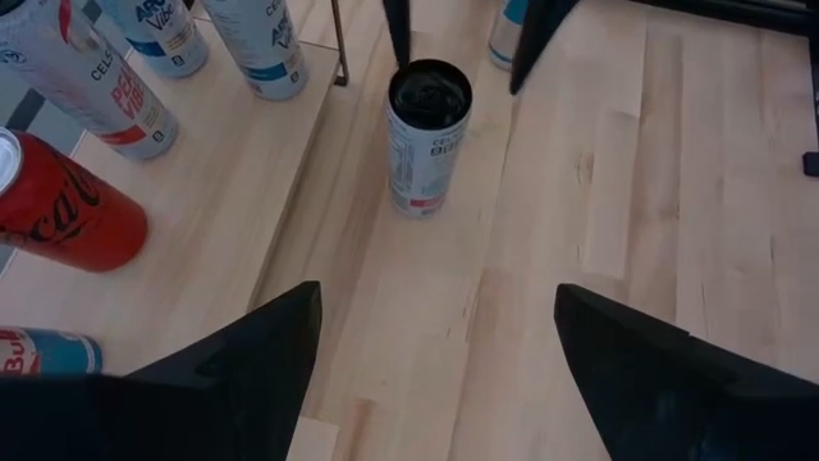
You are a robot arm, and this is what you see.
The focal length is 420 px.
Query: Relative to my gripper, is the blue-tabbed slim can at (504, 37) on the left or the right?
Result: Right.
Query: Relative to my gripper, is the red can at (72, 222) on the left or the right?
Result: Left.
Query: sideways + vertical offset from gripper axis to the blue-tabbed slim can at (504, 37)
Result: Right by 8.4 centimeters, up by 10.1 centimeters.
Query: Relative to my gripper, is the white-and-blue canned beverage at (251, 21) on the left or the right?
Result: Left.
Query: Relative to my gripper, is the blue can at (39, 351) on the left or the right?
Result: Left.
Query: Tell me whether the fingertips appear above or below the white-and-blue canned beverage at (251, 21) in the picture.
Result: Below.
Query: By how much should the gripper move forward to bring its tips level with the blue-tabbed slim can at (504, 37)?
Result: Around 37.2 centimeters.
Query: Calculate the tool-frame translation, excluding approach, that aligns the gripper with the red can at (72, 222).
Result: Left by 22.9 centimeters, down by 2.7 centimeters.
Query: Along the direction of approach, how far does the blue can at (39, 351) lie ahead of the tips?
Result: Around 11.8 centimeters.
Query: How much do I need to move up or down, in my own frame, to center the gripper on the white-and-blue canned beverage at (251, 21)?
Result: Up by 9.9 centimeters.
